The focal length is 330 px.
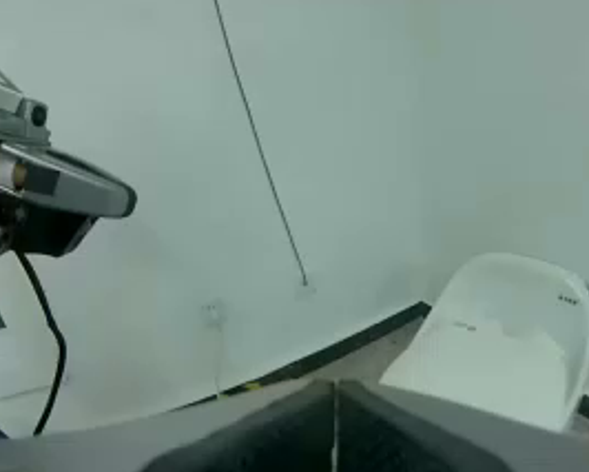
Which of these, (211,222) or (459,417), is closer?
(459,417)

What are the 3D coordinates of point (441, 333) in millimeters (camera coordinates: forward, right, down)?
(803, 376, 258)

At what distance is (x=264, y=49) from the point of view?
950 millimetres

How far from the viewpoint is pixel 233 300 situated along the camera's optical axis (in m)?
1.148

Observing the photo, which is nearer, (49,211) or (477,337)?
(49,211)

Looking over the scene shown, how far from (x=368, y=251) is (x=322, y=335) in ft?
1.303

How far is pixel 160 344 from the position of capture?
3.536ft

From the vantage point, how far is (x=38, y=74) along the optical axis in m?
0.731

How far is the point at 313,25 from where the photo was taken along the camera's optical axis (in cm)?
98.2

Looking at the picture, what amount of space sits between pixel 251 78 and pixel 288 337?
941 millimetres

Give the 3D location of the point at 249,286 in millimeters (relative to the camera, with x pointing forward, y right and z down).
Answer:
(1159, -158, 176)

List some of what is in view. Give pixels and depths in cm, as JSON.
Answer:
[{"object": "toilet", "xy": [510, 344], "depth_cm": 69.8}]

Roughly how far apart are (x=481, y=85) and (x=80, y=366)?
1626 millimetres

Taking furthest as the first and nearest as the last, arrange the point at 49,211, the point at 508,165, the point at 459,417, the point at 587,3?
1. the point at 508,165
2. the point at 587,3
3. the point at 49,211
4. the point at 459,417

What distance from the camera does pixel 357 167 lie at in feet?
3.957

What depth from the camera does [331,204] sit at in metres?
1.203

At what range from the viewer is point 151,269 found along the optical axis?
3.294 ft

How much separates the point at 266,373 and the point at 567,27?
154.8 centimetres
